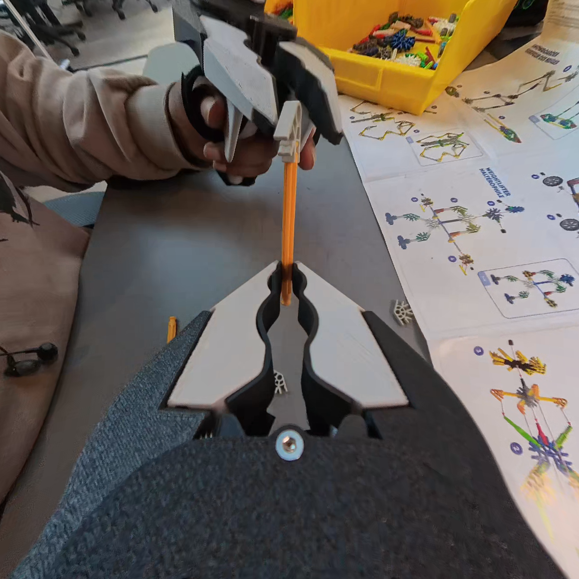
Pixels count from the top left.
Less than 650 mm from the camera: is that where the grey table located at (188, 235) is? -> yes
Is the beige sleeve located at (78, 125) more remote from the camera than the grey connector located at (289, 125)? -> yes
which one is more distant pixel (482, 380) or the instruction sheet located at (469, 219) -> The instruction sheet located at (469, 219), I'd say.
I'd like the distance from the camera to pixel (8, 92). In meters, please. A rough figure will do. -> Its depth is about 0.25 m.
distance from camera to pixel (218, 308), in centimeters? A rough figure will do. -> Looks like 10 cm.
